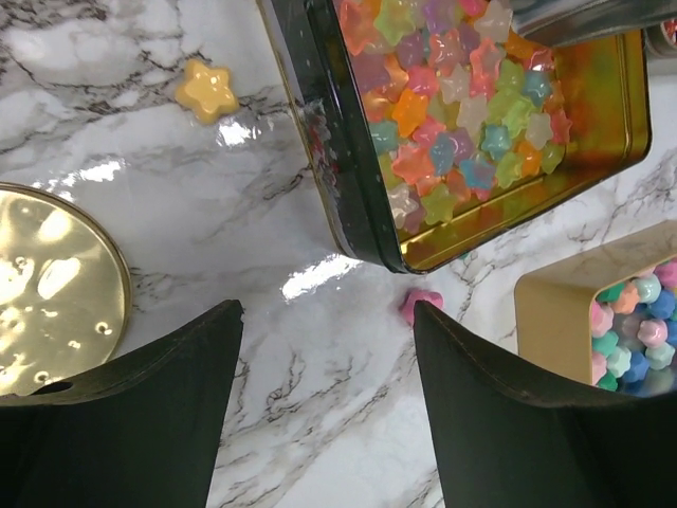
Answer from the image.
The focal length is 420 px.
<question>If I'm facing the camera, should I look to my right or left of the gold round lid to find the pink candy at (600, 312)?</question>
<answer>Left.</answer>
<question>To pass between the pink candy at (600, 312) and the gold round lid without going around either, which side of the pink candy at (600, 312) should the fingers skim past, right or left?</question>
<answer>Left.</answer>
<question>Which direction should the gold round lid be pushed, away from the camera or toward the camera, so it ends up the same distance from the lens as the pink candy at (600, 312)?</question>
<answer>Away from the camera.</answer>
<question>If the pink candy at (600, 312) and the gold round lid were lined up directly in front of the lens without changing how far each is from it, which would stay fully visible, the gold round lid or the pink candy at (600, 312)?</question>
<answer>The gold round lid.</answer>
